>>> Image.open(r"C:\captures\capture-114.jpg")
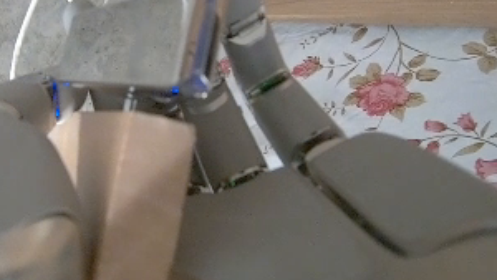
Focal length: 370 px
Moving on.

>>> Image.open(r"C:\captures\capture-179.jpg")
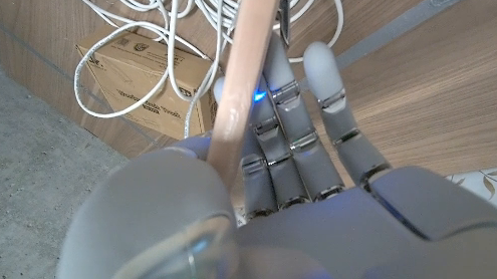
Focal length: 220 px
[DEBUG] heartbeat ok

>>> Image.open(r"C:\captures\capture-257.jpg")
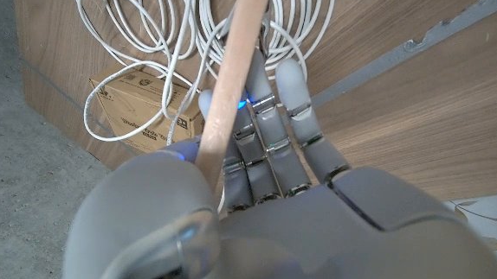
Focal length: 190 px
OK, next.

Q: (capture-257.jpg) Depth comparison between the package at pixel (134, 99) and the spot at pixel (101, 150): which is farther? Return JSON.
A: {"value": "spot at pixel (101, 150)"}
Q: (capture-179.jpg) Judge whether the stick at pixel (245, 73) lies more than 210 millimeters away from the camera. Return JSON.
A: {"value": false}
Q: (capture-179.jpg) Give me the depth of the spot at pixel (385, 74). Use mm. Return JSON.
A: {"value_mm": 283}
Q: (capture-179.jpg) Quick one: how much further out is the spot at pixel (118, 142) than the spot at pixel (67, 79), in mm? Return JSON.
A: {"value_mm": 165}
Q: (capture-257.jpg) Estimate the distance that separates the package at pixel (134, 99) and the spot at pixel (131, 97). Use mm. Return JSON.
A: {"value_mm": 7}
